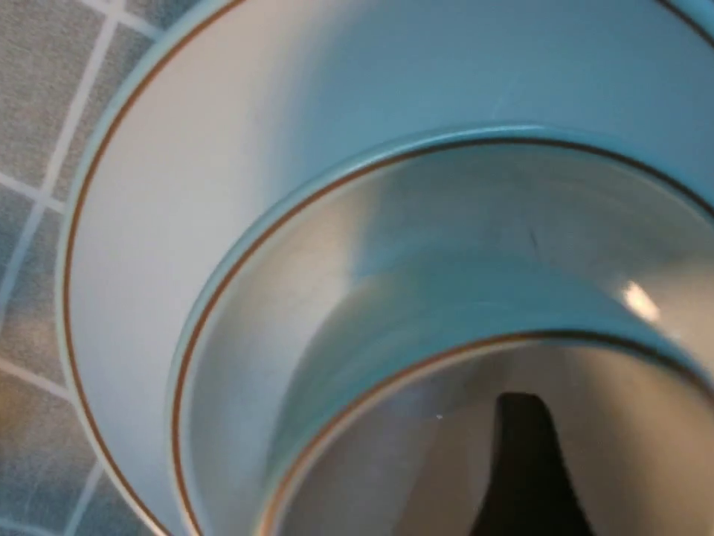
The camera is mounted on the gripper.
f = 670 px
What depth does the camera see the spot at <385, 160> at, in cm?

14.8 cm

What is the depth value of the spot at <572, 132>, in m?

0.146 m

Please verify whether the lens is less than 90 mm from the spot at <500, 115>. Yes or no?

No

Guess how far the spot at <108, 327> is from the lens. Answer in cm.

15.8 cm

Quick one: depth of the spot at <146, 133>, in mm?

146 mm

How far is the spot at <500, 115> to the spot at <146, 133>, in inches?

3.0 in

